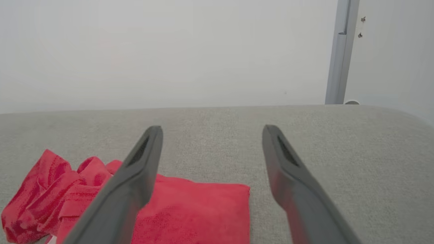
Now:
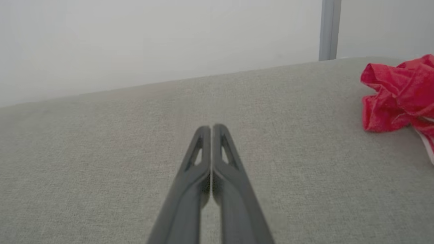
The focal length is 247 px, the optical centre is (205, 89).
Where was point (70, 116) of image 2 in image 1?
[71, 135]
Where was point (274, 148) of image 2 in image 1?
[262, 199]
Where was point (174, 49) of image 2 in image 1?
[182, 75]
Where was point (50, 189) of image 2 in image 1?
hidden
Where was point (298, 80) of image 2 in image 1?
[298, 125]
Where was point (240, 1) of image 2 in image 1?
[251, 35]
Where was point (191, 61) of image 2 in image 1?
[198, 87]
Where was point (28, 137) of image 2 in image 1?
[28, 152]
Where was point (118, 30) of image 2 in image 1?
[130, 51]
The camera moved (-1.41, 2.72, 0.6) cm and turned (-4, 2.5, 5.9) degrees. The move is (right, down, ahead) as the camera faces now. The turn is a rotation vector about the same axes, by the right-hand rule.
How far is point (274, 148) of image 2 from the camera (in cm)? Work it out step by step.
Match in image 1: (262, 199)
Lens distortion: small
Without the rotation = (262, 199) rotated by (4, -2.5, -5.9) degrees = (259, 172)
Shift in y = 172 - 148 = 24 px
Pixels from centre = 172 - 89 = 83 px
Depth = (focal length × move down - pixels from centre × move ahead) / shift = (247 × 2.72 - 83 × 0.6) / 24 = (671.84 - 49.8) / 24 = 622.04 / 24 = 25.9 cm
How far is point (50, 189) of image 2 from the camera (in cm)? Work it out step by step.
Match in image 1: hidden, so can't triangulate
Estimated depth ≈ 26.5 cm
